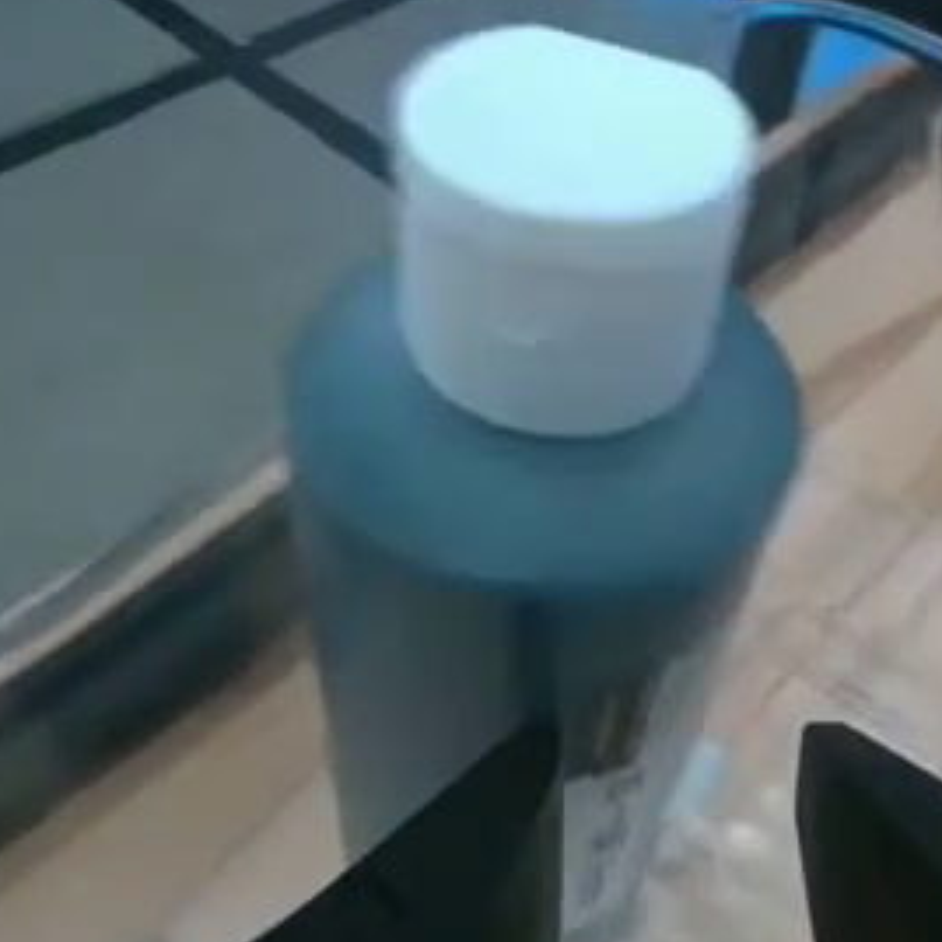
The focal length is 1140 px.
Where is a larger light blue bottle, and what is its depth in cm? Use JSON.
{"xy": [541, 379], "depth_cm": 8.8}
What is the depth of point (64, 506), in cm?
130.7
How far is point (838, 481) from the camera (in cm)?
29.2
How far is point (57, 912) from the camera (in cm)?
20.5
